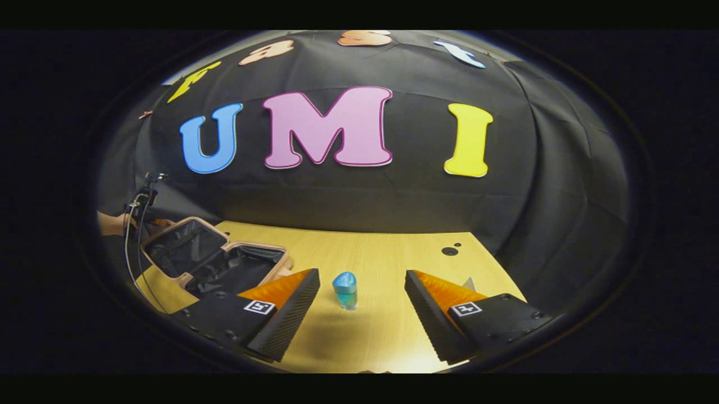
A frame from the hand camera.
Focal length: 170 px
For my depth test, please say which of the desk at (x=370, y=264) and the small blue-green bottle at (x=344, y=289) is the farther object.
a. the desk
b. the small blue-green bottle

a.

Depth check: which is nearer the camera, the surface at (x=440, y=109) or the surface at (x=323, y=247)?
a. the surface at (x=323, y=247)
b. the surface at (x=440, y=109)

b.

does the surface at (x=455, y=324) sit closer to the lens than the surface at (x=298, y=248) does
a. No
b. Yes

b.

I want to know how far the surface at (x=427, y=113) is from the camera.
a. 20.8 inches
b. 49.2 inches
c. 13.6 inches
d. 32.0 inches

c.

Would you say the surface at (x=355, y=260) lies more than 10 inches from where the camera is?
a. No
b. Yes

b.

